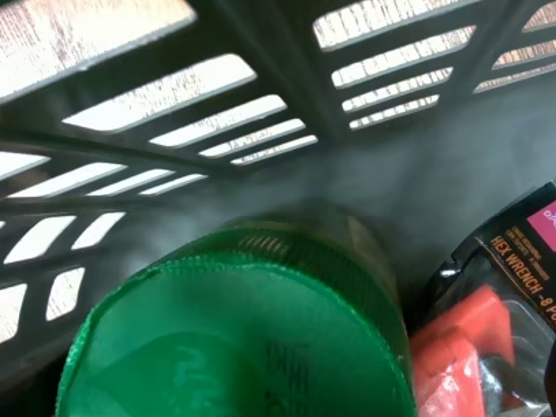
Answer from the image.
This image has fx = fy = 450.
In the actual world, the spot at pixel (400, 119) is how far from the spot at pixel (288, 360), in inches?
3.5 inches
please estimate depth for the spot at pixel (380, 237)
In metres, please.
0.155 metres
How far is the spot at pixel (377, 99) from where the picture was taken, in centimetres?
10.6 centimetres
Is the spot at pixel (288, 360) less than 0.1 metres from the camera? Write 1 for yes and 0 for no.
1
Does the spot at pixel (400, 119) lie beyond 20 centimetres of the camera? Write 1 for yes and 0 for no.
0
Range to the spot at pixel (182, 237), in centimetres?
16.9 centimetres
